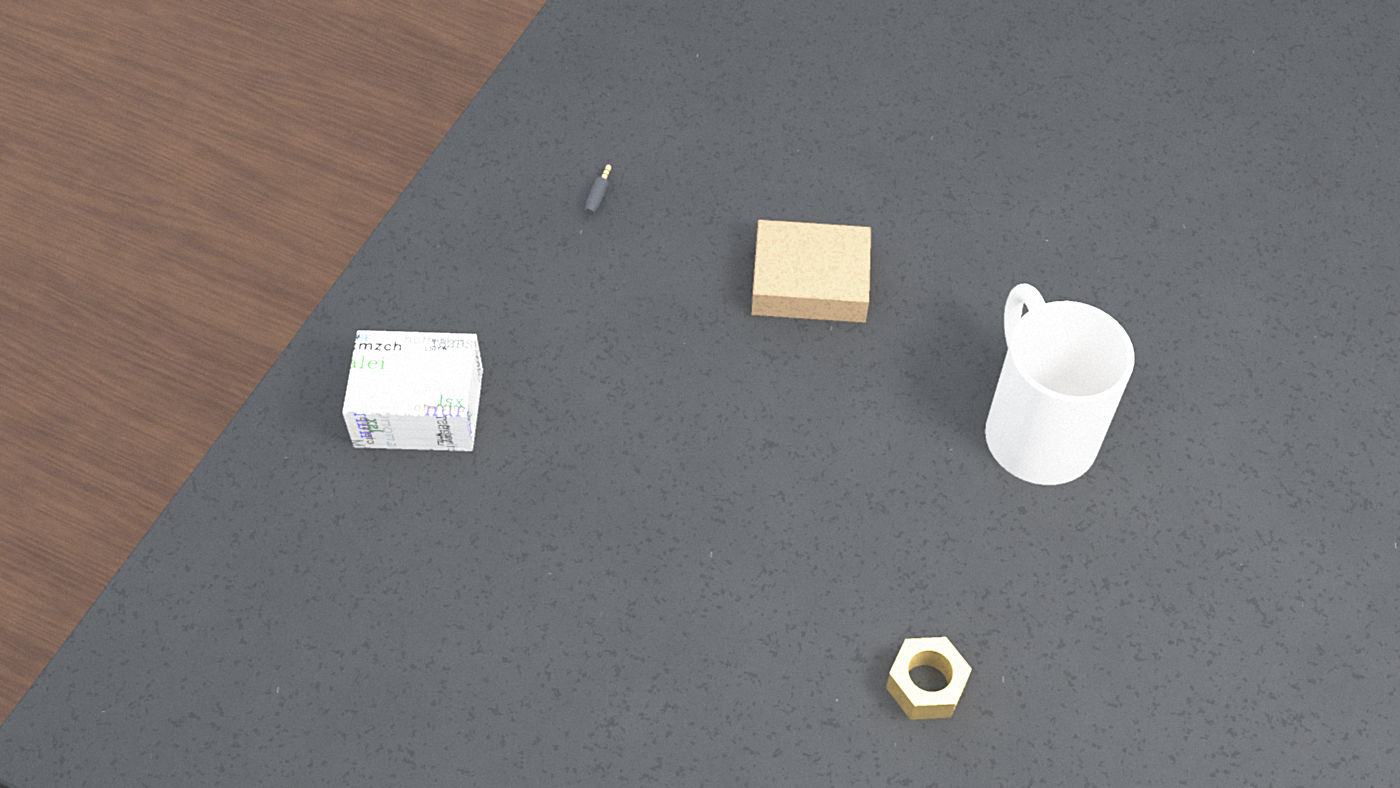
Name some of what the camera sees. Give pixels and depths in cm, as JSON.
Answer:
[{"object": "nut", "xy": [938, 659], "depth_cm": 89.3}, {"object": "box", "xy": [812, 271], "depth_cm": 102.4}]

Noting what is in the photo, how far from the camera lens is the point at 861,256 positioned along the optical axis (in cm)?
103.1

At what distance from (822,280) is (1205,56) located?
36.3 centimetres

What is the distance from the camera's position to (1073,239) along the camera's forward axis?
1.071 meters

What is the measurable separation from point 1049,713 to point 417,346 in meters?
0.422

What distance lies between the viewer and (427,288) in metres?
1.043

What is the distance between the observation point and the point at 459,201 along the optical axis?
1.083m

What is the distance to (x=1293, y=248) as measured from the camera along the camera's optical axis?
3.506ft

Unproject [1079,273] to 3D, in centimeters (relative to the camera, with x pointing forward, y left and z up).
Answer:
(105.5, -24.7, 7.9)

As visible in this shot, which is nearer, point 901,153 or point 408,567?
point 408,567

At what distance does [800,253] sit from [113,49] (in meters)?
1.506

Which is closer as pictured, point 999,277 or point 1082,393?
point 1082,393

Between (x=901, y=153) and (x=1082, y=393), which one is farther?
(x=901, y=153)

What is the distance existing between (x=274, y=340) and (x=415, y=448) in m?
1.032

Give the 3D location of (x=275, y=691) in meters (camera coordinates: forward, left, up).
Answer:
(0.891, 0.234, -0.164)

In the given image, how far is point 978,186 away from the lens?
109.5 cm

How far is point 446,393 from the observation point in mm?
951

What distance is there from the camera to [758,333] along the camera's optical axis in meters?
1.026
